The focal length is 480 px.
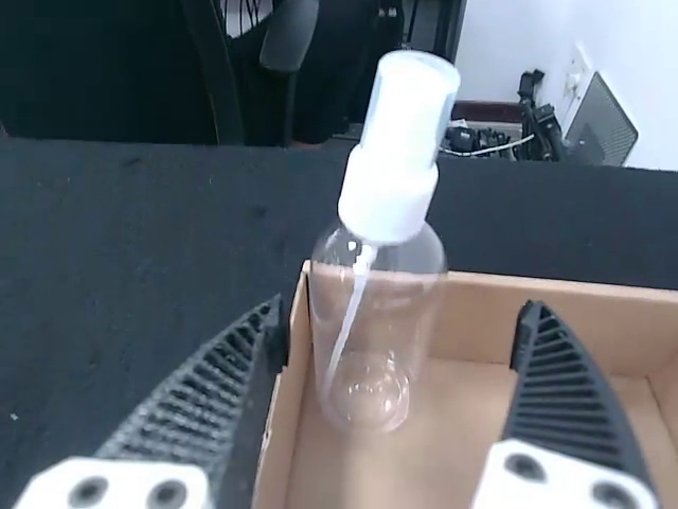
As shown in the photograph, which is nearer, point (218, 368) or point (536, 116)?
point (218, 368)

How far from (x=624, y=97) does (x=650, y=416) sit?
1036mm

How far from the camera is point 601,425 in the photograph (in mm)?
84

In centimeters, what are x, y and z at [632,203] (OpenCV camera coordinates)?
(18.2, -2.8, 29.4)

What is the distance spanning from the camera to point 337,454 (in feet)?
0.621

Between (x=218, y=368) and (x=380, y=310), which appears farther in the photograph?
(x=380, y=310)

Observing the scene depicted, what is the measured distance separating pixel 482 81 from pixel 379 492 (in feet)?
5.000

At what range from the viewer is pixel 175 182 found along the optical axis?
31.2 centimetres

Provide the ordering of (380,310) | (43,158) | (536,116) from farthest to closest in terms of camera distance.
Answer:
(536,116) > (43,158) > (380,310)

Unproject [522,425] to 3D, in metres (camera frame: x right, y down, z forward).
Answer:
(0.034, 0.032, 0.087)

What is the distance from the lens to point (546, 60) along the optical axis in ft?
4.716

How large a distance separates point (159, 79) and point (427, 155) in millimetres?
546

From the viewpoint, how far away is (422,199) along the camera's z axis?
0.121 metres

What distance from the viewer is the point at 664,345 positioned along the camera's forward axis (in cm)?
18.8

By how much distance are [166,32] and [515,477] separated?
57.5 cm

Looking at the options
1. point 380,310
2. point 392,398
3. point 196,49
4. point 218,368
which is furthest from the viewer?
point 196,49

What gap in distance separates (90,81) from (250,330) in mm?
591

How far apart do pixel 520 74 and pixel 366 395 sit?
153.5cm

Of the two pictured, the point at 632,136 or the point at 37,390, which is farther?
the point at 632,136

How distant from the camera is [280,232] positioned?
279 mm

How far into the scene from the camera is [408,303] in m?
0.140

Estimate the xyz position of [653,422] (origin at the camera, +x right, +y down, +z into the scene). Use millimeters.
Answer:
(126, 69, 190)

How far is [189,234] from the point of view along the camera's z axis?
0.279m
